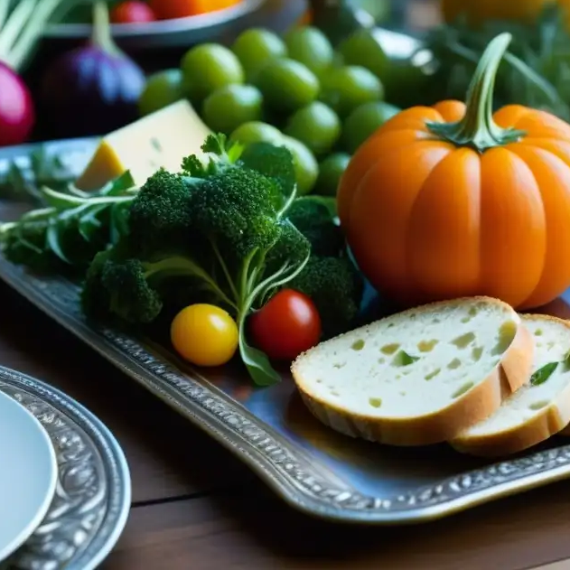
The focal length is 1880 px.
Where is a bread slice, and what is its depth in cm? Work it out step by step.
Location: (417, 371)
Endpoints: (303, 399), (532, 343)
Size in the image = sqrt((532 - 303)^2 + (399 - 343)^2) = 236 px
Actual size: about 7.6 cm
Distance from the camera = focal length * actual size / size in the image = 1880 * 7.6 / 236 = 60.5 cm
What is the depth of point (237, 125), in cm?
77.7
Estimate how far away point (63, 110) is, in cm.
87.4
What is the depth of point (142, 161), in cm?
75.2
